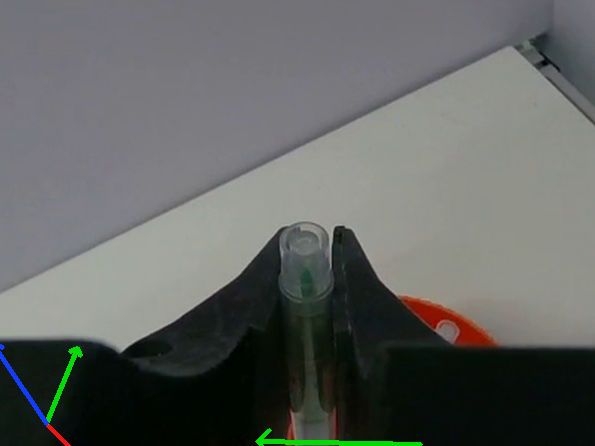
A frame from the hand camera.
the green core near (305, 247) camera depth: 5.0 inches
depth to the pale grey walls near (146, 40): 14.5 inches
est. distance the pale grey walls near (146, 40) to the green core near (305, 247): 11.4 inches
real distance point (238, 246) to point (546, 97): 10.6 inches
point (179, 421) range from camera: 1.8 inches
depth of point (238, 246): 17.9 inches
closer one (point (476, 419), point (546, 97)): point (476, 419)
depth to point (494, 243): 15.6 inches
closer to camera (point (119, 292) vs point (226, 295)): point (226, 295)
